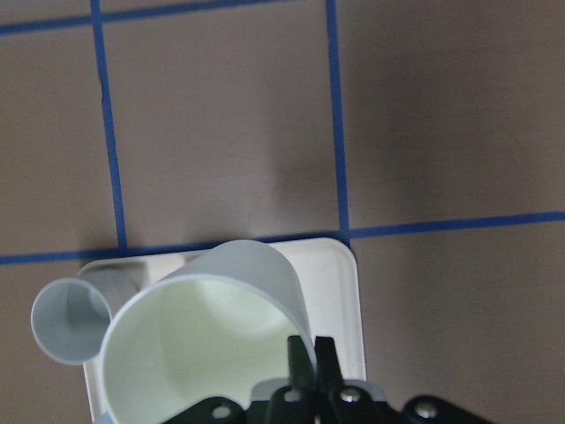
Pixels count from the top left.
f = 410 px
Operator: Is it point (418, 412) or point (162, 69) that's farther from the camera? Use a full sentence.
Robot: In terms of distance to the camera, between point (418, 412) and point (162, 69) the larger belongs to point (162, 69).
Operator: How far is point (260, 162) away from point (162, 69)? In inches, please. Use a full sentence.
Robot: The real-world distance between point (260, 162) and point (162, 69) is approximately 5.4 inches.
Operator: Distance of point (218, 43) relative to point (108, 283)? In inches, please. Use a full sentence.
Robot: The distance of point (108, 283) from point (218, 43) is about 10.3 inches.
